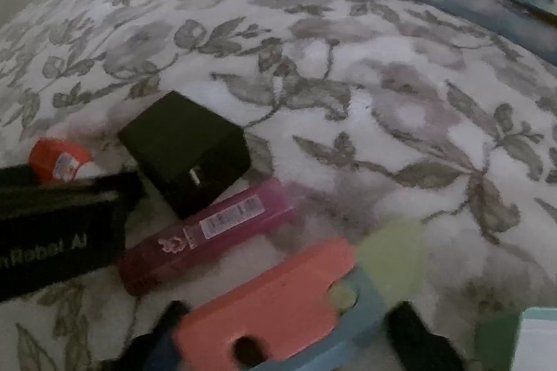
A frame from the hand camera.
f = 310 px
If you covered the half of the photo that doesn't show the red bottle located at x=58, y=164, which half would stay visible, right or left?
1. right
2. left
2.
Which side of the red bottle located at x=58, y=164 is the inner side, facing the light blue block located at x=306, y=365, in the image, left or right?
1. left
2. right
2.
